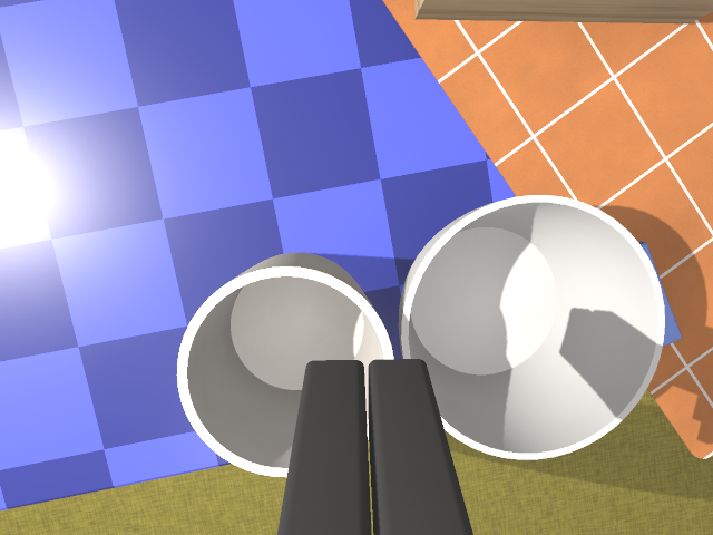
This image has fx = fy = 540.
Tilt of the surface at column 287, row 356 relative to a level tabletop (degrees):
0
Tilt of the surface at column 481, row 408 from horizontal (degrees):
79
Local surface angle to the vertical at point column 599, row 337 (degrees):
10
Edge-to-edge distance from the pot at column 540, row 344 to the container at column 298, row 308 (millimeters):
5
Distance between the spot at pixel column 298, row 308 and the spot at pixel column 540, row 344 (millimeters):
134
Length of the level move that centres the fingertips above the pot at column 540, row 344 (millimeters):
76
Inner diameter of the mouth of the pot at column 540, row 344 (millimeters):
105
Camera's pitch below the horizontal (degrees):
83
